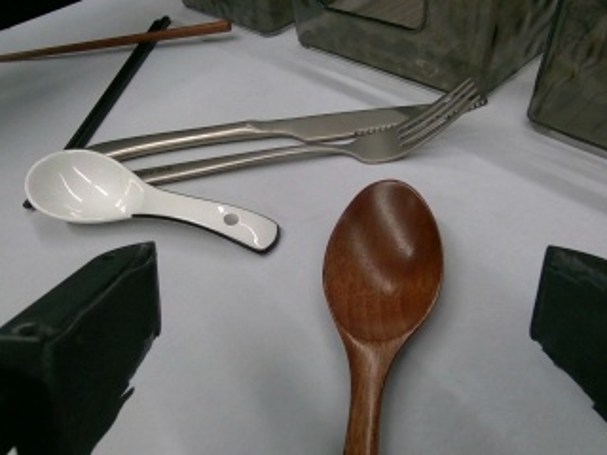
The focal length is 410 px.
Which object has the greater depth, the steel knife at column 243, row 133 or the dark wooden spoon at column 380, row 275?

the steel knife

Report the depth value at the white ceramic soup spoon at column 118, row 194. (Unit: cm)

roughly 19.9 centimetres

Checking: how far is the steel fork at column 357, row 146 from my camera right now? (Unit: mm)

roughly 203 millimetres

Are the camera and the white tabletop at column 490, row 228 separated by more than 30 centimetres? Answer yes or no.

no

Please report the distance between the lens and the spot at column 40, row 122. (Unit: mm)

roughly 293 millimetres

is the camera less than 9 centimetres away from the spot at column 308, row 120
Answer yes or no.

no

